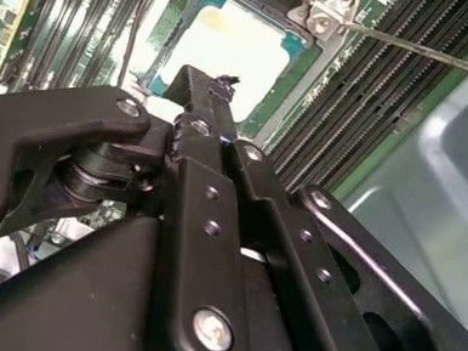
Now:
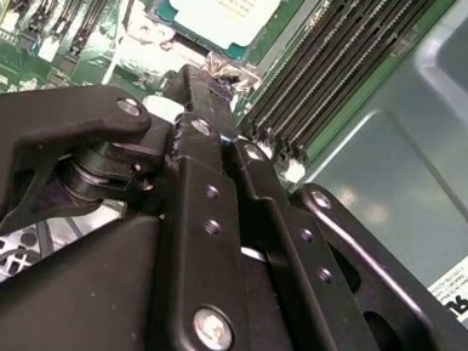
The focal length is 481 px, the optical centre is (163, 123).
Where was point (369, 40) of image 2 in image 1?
[370, 117]
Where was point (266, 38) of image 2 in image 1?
[262, 111]
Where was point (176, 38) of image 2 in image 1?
hidden
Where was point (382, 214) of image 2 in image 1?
hidden
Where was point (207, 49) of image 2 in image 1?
hidden
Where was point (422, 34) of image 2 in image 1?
[427, 111]
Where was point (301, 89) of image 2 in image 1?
[298, 162]
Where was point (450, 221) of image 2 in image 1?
hidden
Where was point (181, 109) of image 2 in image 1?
moved
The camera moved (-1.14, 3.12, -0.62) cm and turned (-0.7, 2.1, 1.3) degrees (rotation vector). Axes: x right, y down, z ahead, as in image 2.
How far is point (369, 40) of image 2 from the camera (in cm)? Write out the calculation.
In image 1: (370, 117)
Lens distortion: small
Without the rotation = (370, 117) rotated by (0.7, -2.1, -1.3) degrees = (349, 107)
Disparity in y = 107 - 40 = 67 px
Pixels from centre = 107 - 123 = -16 px
Depth = (focal length · move down - pixels from centre · move ahead) / disparity = (481 · 3.12 - (-16) · (-0.62)) / 67 = (1500.72 - 9.92) / 67 = 1490.8 / 67 = 22.3 cm
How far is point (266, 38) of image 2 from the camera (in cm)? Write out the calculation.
In image 1: (262, 111)
Lens distortion: small
Without the rotation = (262, 111) rotated by (0.7, -2.1, -1.3) degrees = (243, 103)
Disparity in y = 103 - 38 = 65 px
Pixels from centre = 103 - 123 = -20 px
Depth = (focal length · move down - pixels from centre · move ahead) / disparity = (481 · 3.12 - (-20) · (-0.62)) / 65 = (1500.72 - 12.4) / 65 = 1488.32 / 65 = 22.9 cm
